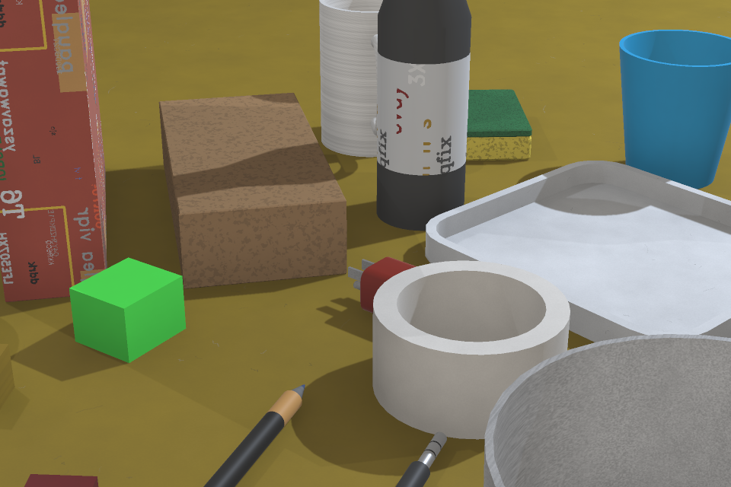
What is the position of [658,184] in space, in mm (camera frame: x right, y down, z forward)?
(203, -41, 855)

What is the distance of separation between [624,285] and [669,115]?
6.55 inches

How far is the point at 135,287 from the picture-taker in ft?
2.215

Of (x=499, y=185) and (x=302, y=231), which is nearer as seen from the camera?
(x=302, y=231)

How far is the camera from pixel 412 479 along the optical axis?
1.828 feet

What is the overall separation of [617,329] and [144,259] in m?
0.301

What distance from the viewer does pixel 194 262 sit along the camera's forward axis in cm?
73.8

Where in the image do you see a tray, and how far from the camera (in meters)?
[605,247], 0.791 meters

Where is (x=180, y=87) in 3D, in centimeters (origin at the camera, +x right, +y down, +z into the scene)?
(-16.4, -13.8, 108.8)

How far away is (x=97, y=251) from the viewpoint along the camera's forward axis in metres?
0.726

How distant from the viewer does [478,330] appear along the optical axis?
677mm

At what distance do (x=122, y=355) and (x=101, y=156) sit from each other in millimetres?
227

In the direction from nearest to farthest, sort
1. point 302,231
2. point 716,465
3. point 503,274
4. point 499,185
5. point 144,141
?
point 716,465 < point 503,274 < point 302,231 < point 499,185 < point 144,141

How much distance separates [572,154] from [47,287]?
41.9cm

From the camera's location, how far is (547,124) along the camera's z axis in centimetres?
100.6

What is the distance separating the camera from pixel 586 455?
20.41 inches

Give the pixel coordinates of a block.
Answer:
(128,309)

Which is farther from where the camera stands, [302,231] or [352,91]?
[352,91]

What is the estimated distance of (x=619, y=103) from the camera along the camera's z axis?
1053 millimetres
